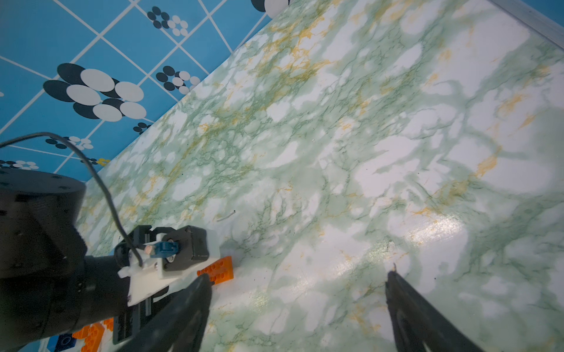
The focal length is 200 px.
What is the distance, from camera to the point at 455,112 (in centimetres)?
23.5

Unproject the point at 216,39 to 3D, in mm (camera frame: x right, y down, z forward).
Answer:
(-187, -300, 475)

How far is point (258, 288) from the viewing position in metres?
0.27

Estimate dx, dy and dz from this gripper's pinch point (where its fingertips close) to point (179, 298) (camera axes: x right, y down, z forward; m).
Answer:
(-0.049, -0.006, -0.019)

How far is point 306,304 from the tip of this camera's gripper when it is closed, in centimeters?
17.7

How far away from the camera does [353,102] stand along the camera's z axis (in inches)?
11.56

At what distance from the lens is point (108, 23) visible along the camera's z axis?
0.39 metres

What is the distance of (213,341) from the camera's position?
10.87 inches

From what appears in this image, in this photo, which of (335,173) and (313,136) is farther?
(313,136)

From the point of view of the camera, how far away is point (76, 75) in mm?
442

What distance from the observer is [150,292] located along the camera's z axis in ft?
0.63

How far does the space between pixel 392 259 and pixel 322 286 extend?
0.09 m

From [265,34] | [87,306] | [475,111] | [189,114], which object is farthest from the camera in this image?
[189,114]

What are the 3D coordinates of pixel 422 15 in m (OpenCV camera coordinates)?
(0.190, -0.215, 0.289)

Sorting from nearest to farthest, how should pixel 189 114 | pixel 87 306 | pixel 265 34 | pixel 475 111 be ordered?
pixel 87 306, pixel 475 111, pixel 265 34, pixel 189 114

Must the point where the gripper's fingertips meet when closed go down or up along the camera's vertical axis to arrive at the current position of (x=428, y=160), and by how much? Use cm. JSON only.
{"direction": "up", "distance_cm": 6.4}

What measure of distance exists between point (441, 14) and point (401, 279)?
0.35 metres

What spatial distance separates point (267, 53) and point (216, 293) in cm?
42.1

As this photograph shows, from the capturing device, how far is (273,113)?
352mm

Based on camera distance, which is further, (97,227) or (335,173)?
(97,227)

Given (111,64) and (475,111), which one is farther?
(111,64)

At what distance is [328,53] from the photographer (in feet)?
1.12

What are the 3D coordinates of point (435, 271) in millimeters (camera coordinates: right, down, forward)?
(145, 94, 200)

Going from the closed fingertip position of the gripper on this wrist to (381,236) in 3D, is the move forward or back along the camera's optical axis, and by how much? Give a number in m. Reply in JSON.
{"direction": "forward", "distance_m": 0.134}

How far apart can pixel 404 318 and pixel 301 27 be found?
1.466ft

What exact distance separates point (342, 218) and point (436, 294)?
11.4cm

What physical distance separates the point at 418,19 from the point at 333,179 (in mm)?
256
